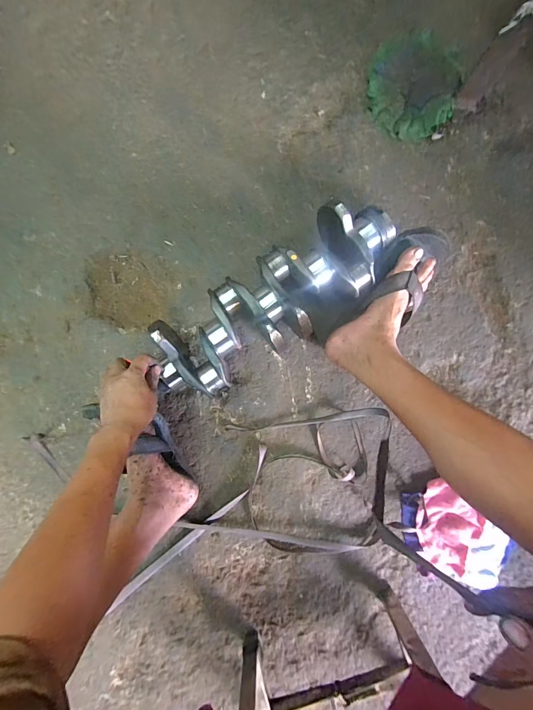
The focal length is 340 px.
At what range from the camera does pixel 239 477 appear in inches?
25.84

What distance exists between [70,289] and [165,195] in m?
0.264

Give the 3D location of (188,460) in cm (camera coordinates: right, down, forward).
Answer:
(-14.8, 20.0, 65.5)

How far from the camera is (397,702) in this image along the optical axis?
40.2cm

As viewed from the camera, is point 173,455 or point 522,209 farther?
point 522,209

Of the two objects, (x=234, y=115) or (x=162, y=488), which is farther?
(x=234, y=115)

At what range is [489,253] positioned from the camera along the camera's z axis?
2.285 ft

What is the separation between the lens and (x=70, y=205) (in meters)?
0.687

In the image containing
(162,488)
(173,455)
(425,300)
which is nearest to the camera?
(162,488)

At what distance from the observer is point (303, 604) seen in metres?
0.647

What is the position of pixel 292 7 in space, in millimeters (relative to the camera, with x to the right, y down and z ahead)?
(52, -715, 708)

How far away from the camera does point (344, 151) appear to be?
700 mm

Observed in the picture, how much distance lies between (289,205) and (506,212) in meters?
0.441

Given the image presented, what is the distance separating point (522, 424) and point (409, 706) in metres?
0.523

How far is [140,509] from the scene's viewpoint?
0.530 meters

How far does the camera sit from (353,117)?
2.305 feet

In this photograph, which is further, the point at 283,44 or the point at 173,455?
the point at 283,44

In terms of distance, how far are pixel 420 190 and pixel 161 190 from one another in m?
0.522

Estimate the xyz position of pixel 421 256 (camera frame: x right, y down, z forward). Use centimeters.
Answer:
(26.5, -16.8, 58.7)

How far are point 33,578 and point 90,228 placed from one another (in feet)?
2.009

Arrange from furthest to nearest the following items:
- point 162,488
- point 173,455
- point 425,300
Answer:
1. point 425,300
2. point 173,455
3. point 162,488

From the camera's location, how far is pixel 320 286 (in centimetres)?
58.6

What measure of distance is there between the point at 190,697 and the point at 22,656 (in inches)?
23.30
